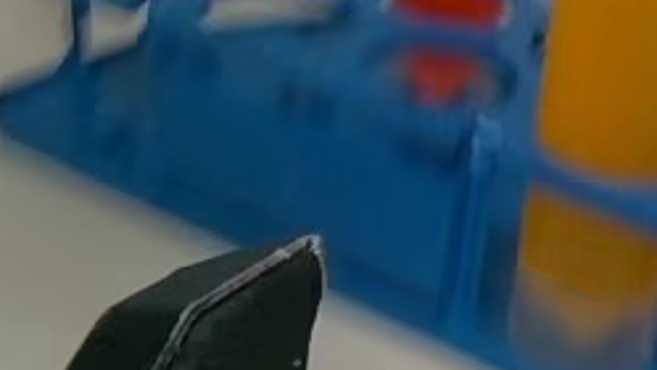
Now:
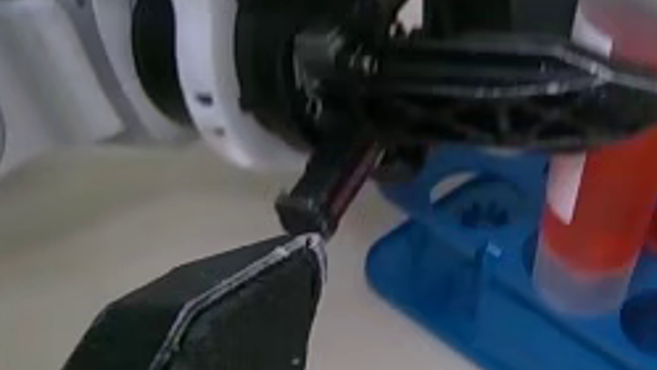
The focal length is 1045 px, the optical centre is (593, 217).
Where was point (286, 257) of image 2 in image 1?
on the gripper
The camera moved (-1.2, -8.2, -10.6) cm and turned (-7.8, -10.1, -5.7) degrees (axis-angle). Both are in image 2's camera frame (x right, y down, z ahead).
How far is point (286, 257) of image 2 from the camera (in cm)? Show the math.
In image 1: it moves with the camera, so can't triangulate
Depth ≈ 8.8 cm
